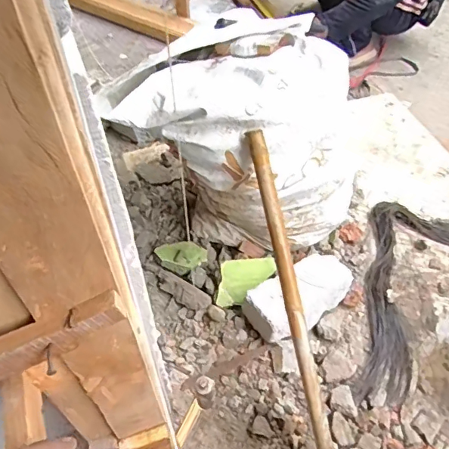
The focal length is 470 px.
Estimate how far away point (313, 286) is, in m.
0.833
